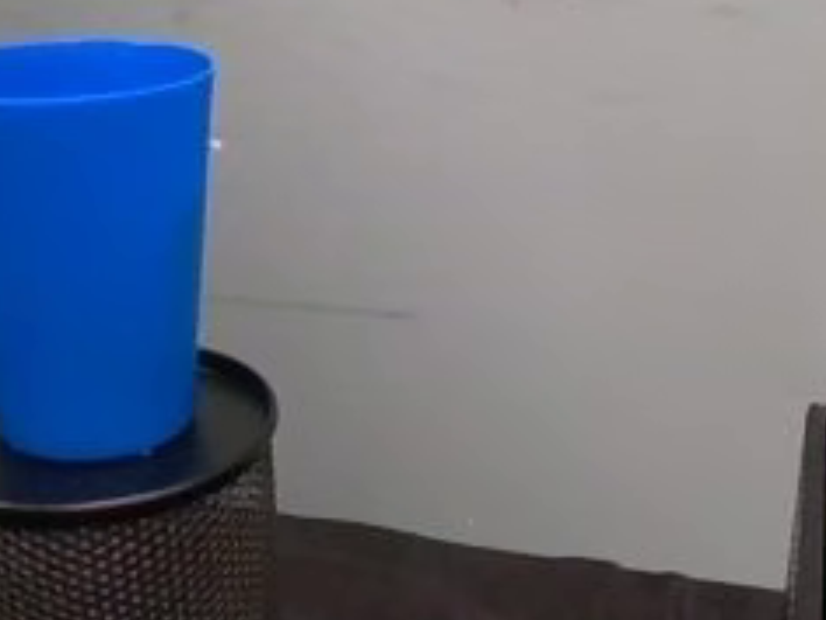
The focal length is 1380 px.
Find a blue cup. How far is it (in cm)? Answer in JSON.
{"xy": [64, 148], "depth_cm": 26.1}
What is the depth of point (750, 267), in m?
0.694
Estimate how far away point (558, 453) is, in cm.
76.0
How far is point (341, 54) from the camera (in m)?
0.700
